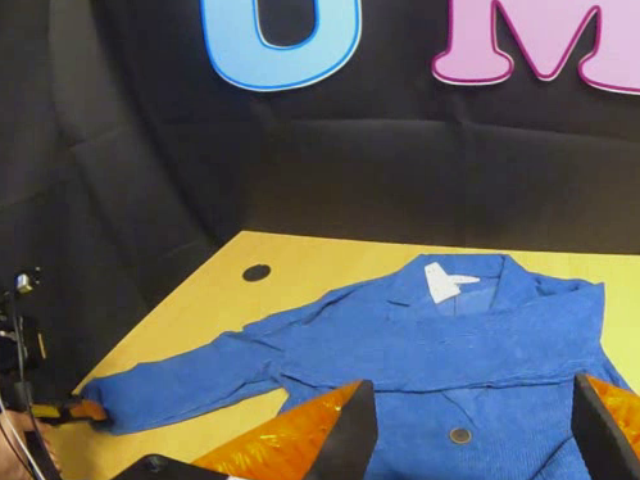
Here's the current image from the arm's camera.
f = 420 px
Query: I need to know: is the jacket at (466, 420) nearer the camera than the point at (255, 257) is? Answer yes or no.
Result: Yes.
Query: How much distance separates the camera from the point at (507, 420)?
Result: That's 34.0 cm.
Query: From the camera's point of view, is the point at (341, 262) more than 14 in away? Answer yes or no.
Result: Yes.
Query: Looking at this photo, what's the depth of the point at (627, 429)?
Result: Roughly 8.2 cm from the viewpoint.
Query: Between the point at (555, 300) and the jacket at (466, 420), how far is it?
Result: Estimated: 24.2 cm.
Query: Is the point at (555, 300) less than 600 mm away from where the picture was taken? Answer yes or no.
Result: Yes.
